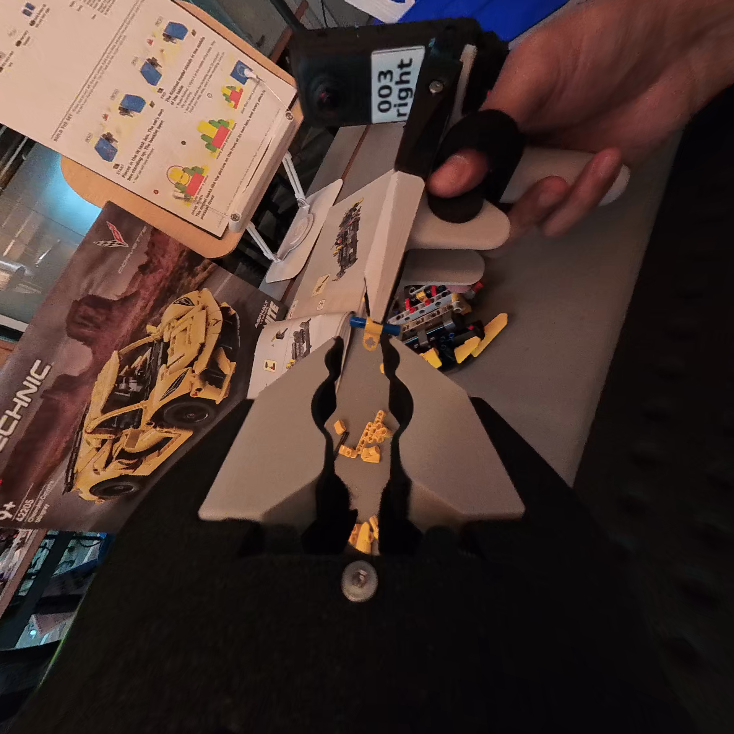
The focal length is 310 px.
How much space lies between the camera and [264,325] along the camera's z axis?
508 mm

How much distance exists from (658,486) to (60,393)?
1.732ft

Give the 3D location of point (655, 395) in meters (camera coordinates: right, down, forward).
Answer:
(0.137, 0.014, 0.147)

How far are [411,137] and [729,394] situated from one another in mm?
174

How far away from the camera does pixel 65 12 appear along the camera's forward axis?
0.421 metres

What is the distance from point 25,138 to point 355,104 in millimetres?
4680

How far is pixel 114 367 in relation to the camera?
0.385 metres

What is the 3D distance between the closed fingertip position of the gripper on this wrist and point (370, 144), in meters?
0.588

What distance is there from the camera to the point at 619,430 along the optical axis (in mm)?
152

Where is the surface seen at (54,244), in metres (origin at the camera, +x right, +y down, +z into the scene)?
(-3.041, -1.193, 3.000)

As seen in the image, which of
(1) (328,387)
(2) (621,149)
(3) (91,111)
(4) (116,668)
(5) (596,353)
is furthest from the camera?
(3) (91,111)

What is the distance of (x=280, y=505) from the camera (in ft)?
0.212

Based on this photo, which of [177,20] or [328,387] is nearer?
[328,387]

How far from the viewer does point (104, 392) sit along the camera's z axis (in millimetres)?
379

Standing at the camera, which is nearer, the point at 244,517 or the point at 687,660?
the point at 244,517

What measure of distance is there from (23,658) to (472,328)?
1328mm

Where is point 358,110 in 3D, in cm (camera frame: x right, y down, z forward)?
(-0.6, -16.6, 19.9)

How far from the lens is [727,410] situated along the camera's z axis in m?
0.129

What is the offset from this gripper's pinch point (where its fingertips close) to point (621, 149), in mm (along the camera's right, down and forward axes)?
(130, -97, 4)

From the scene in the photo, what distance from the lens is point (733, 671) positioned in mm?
104

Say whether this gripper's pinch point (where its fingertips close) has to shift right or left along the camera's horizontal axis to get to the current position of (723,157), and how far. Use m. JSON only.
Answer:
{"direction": "right", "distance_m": 0.192}

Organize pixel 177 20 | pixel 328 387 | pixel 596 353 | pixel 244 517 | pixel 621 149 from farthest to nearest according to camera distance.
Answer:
1. pixel 177 20
2. pixel 596 353
3. pixel 621 149
4. pixel 328 387
5. pixel 244 517

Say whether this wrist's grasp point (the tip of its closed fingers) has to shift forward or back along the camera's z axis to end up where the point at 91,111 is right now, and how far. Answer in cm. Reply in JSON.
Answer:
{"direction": "forward", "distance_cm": 27.4}

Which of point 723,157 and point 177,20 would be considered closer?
point 723,157

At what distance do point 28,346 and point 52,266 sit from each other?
3905mm

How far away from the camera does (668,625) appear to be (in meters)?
0.117
